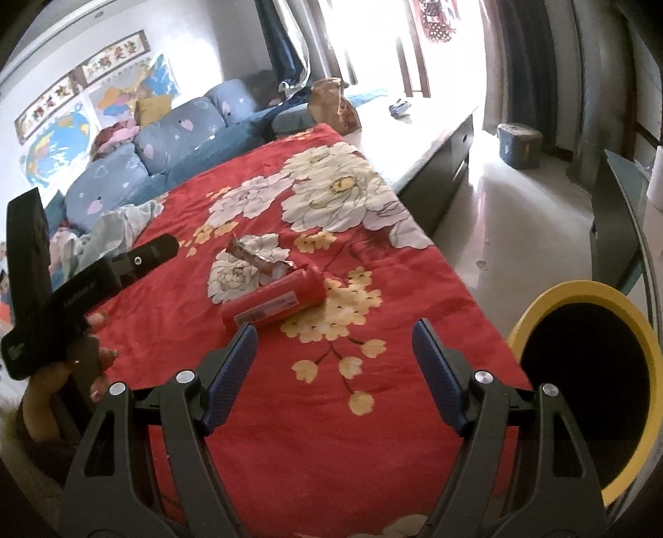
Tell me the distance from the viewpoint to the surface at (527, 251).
It's roughly 83.2 cm from the lens.
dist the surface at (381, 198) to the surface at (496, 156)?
They're about 169.3 cm apart.
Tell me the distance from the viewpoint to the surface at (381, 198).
Close to 28.8 cm.
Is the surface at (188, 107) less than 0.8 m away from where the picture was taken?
no
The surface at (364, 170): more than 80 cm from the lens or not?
no
